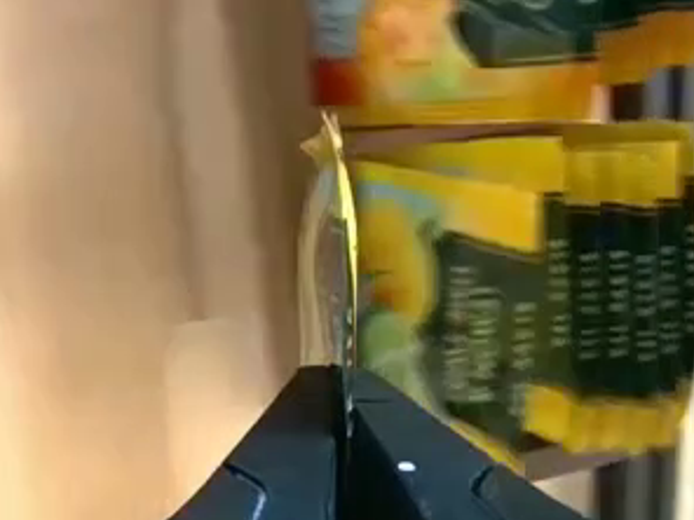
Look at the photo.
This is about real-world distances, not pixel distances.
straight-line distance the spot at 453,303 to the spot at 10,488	0.139 m
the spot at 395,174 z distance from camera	0.167 m
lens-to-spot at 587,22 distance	0.157 m
